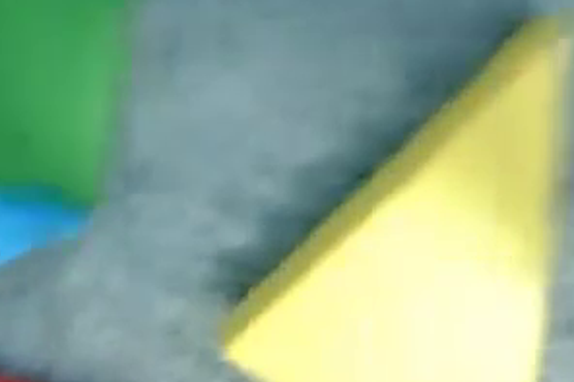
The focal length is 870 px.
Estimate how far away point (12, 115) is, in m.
0.118
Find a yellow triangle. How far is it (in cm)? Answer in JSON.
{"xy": [400, 324], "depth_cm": 13.1}
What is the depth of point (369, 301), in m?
0.129
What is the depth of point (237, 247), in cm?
13.8
